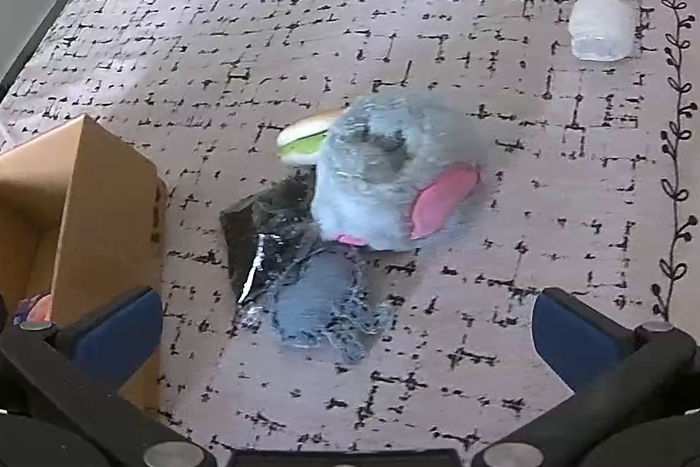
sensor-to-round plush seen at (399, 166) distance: 0.291 meters
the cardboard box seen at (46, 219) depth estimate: 0.441 meters
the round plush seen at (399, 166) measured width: 0.088 meters
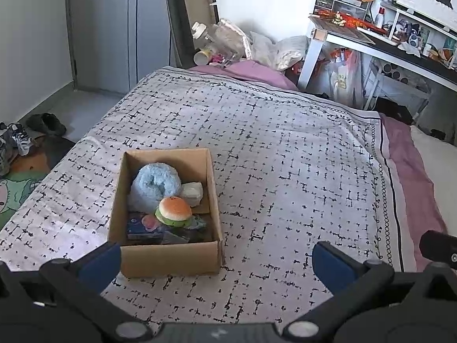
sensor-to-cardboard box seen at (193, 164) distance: 0.517 meters
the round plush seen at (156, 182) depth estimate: 0.469 meters
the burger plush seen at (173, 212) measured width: 0.050 meters
